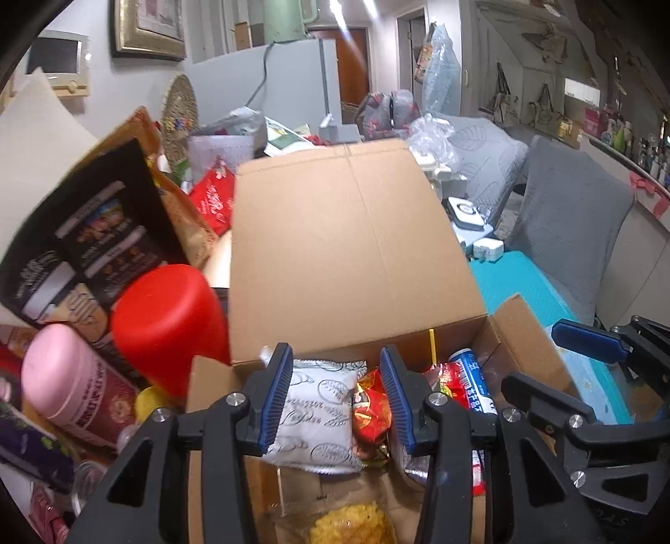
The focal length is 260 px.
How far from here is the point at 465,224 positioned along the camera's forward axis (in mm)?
417

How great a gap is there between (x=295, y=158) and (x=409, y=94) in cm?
45.2

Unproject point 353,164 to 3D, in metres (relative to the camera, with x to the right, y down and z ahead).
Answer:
(0.024, -0.142, 0.285)

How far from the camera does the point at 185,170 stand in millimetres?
427

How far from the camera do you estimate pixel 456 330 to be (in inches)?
8.40

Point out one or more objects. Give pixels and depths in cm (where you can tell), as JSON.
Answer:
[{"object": "black snack bag", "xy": [88, 234]}, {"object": "open cardboard box", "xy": [352, 239], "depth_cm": 24.0}, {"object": "red canister", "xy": [168, 331], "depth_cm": 14.9}, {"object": "white packet", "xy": [323, 414], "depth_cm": 15.8}, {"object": "pink-lidded can", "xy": [76, 381]}]

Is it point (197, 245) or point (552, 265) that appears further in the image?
point (552, 265)

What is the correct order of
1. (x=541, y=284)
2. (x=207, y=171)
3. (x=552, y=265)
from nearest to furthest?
(x=541, y=284), (x=207, y=171), (x=552, y=265)

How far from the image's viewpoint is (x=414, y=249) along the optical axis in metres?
0.234

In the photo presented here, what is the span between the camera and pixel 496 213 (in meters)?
0.500

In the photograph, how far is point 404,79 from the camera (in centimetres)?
213.9

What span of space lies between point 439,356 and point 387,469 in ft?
0.409

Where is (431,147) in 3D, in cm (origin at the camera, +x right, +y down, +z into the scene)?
(21.6, -29.7, 47.6)

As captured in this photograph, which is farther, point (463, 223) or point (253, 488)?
point (463, 223)

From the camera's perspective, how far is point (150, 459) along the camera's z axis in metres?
0.044

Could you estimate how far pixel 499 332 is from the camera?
7.56 inches

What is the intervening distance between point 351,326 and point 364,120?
23.73 inches

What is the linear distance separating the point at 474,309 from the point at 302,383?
16.3 cm
